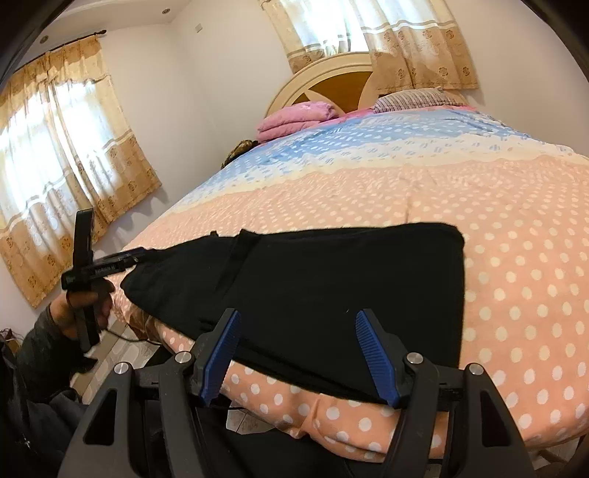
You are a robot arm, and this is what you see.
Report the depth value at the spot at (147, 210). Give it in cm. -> 159
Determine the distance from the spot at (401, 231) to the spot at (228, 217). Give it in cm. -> 32
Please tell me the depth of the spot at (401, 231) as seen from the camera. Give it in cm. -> 17
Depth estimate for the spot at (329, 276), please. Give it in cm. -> 18
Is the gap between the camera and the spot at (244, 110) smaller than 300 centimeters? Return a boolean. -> true
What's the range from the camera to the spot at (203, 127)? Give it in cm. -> 205
